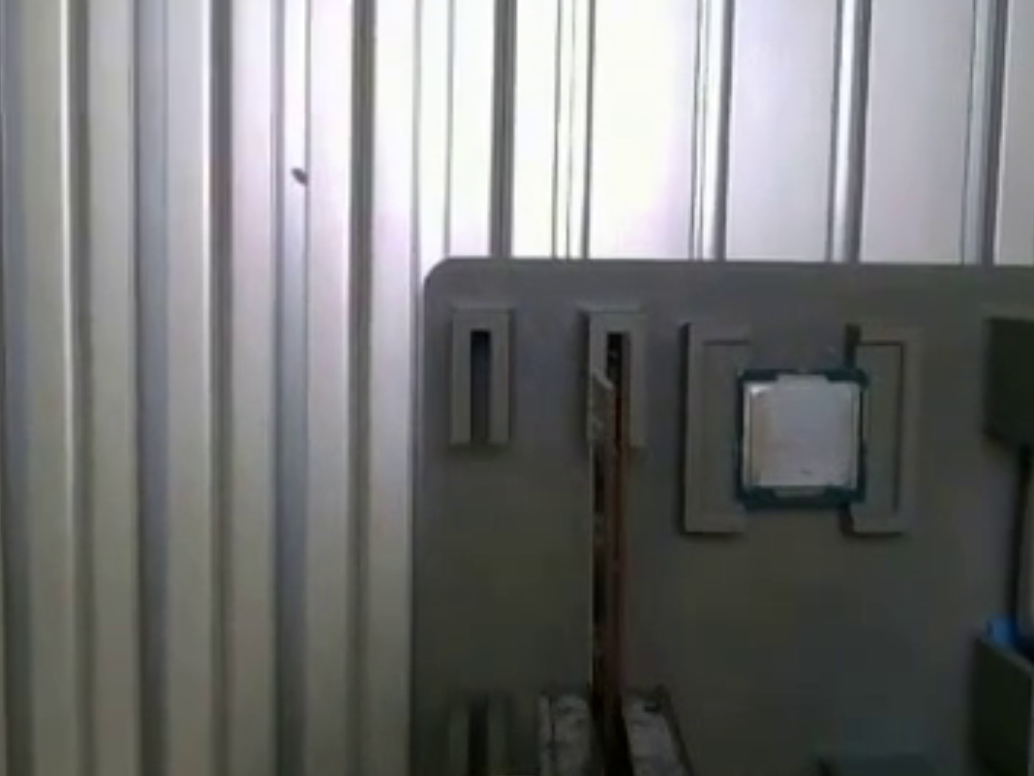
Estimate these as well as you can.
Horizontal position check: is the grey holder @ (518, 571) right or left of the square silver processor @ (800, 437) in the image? left
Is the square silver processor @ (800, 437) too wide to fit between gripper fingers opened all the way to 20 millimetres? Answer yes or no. yes
